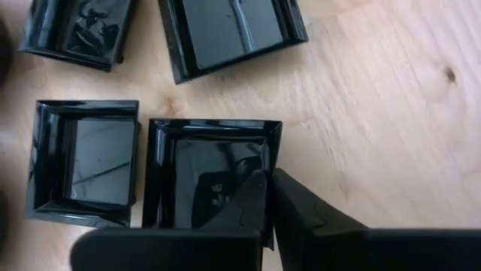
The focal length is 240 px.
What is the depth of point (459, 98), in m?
0.101
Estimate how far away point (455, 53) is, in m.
0.103
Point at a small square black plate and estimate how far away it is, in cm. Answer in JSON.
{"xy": [76, 29], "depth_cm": 13.5}
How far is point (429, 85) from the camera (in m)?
0.104
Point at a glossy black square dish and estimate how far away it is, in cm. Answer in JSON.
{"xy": [86, 130], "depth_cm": 13.3}
